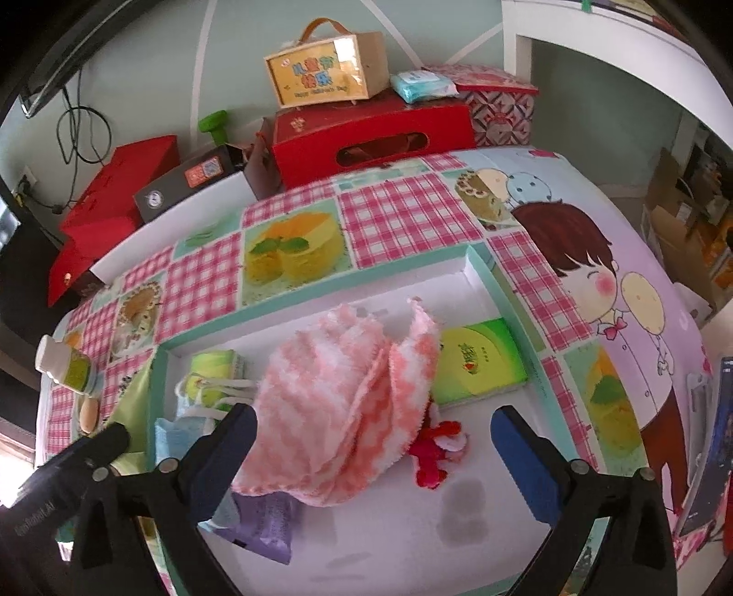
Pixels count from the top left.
Q: the depth at point (289, 122) (centimeters)? Answer in JSON.
A: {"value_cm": 40.0}
Q: What's the depth to point (155, 327) (centimeters)? Answer in JSON.
A: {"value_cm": 26.4}
Q: Which would the camera see as farther away: point (403, 87) or point (594, 187)? Answer in JSON.
A: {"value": "point (403, 87)"}
Q: Checking: how far is point (465, 291) from my camera right now (centimeters)? Answer in JSON.
A: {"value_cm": 21.6}
